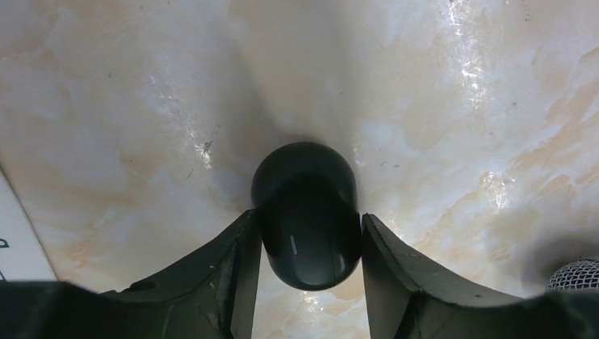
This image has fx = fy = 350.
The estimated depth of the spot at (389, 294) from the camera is 9.8 centimeters.
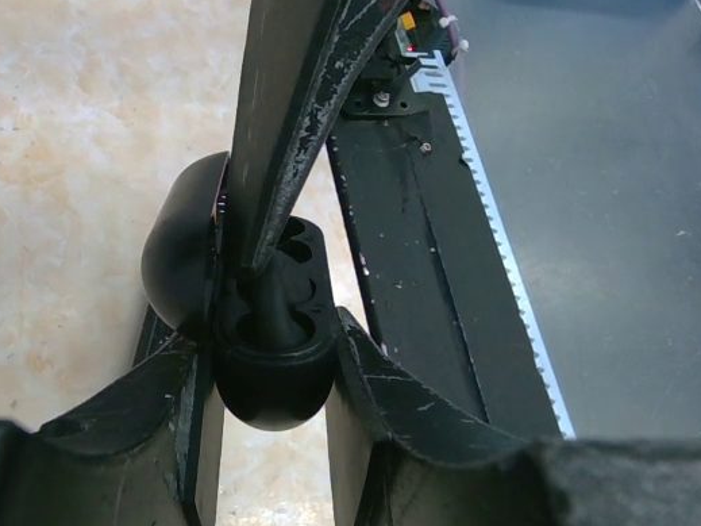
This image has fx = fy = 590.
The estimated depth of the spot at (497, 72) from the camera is 55.4 centimeters.
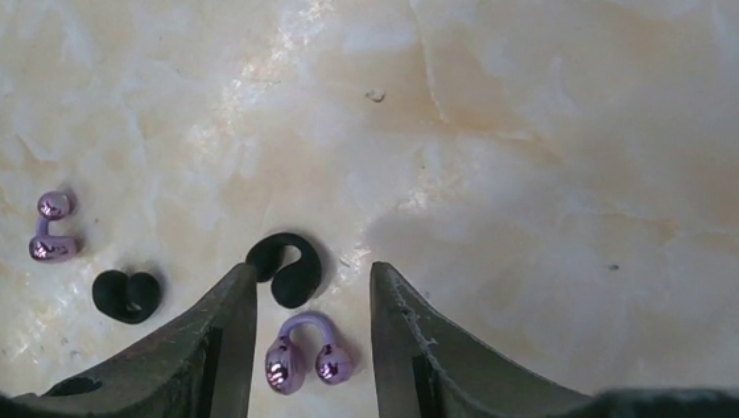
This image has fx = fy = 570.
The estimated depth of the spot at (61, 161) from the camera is 23.4 centimeters.
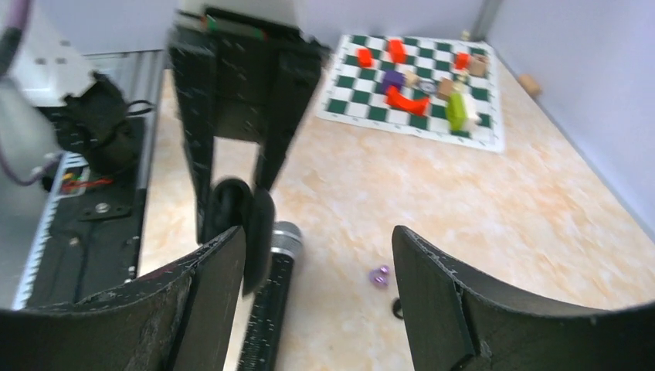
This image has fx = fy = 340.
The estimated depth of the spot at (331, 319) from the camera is 39.6 centimeters.
